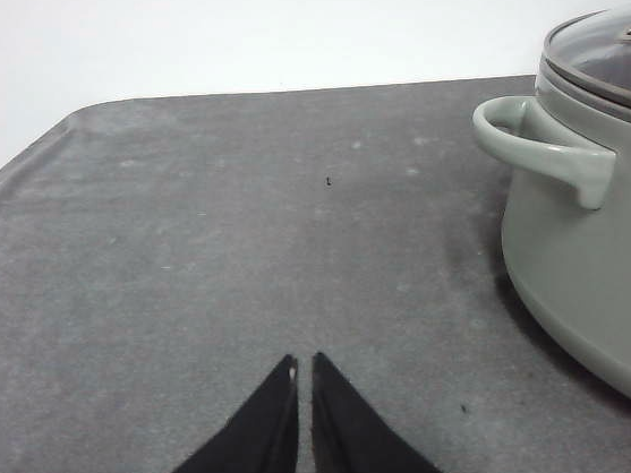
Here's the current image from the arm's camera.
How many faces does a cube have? A cube has six faces.
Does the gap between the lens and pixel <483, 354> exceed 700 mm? Nope.
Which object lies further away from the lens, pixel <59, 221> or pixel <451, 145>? Pixel <451, 145>.
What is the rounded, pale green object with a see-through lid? A cooking pot
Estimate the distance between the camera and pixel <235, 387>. 275 mm.
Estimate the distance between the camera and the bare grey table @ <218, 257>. 382 mm.
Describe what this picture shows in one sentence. A pale green pot with a glass lid sits at the right of a dark grey surface, with the two dark tips of a gripper at the bottom and a white background behind.
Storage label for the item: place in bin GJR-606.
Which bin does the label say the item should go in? Bin GJR-606
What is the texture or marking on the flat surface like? Mottled, with faint lighter patches
